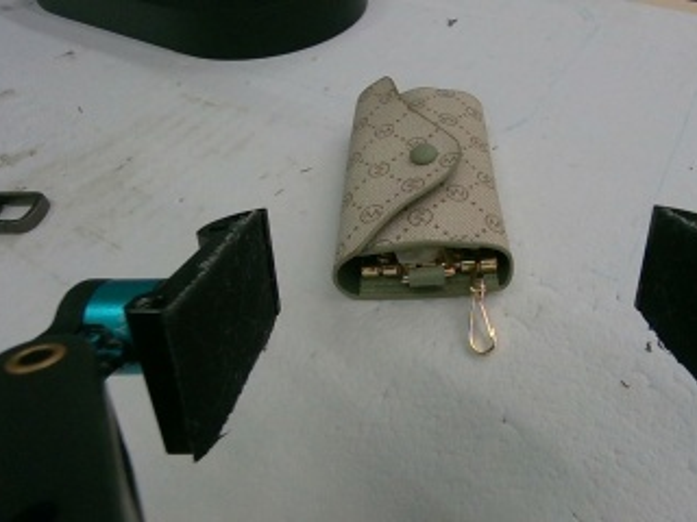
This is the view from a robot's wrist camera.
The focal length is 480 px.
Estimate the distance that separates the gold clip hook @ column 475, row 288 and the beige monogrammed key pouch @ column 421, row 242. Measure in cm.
2.7 centimeters.

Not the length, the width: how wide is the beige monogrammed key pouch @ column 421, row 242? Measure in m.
0.056 meters.

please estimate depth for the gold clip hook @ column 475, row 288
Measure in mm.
167 millimeters.

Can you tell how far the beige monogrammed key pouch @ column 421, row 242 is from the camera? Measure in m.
0.156 meters.

